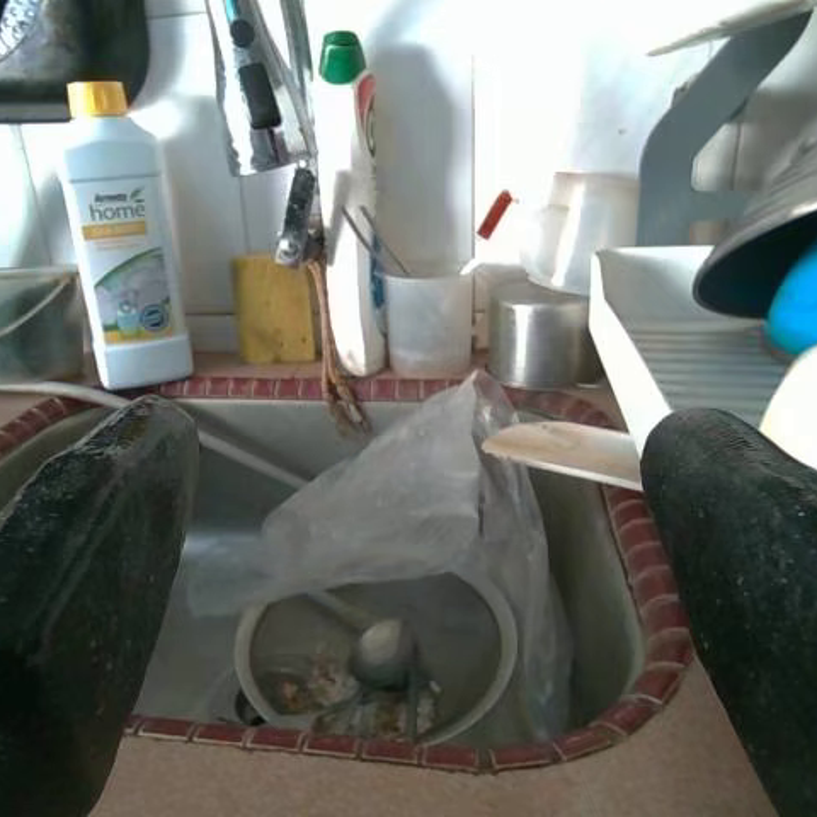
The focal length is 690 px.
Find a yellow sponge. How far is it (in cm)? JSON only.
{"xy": [273, 305], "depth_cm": 56.6}
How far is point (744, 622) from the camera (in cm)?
7.4
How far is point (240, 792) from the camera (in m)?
0.207
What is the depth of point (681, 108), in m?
0.434
